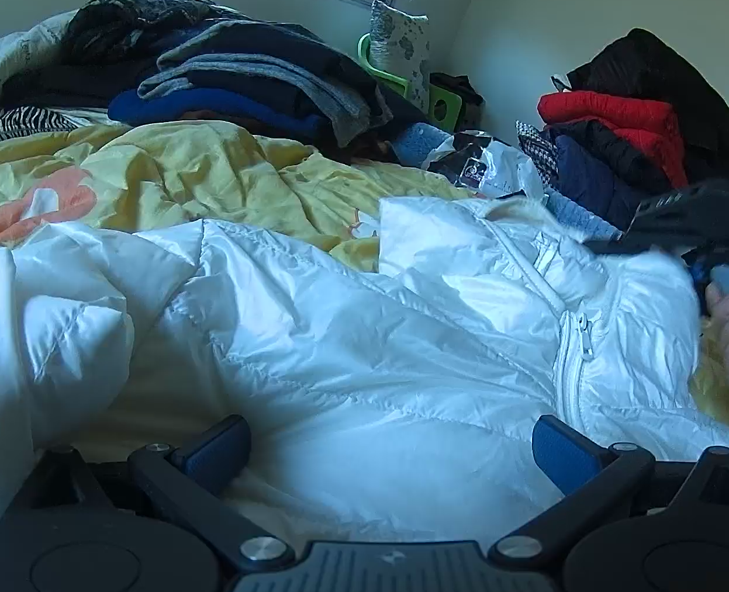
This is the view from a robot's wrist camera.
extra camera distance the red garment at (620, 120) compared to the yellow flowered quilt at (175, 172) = 87 cm
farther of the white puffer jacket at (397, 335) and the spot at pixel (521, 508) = the white puffer jacket at (397, 335)
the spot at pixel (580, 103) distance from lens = 128 cm
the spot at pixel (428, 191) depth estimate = 44 cm
